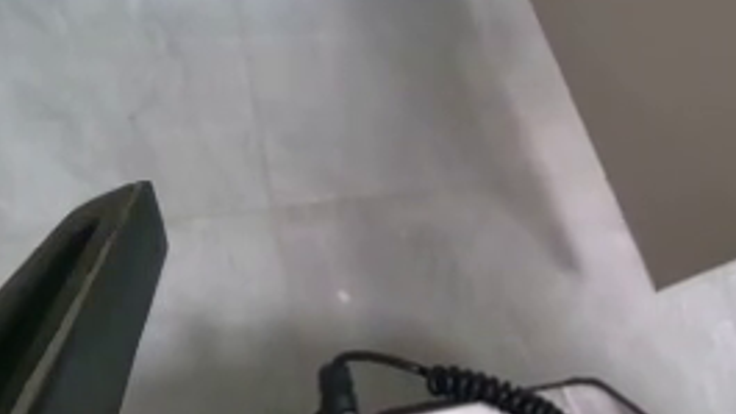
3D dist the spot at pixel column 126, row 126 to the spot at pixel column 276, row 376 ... 0.281 m
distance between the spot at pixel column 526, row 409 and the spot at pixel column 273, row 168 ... 0.397 m
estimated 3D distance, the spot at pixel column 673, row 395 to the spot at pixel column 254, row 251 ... 0.474 m
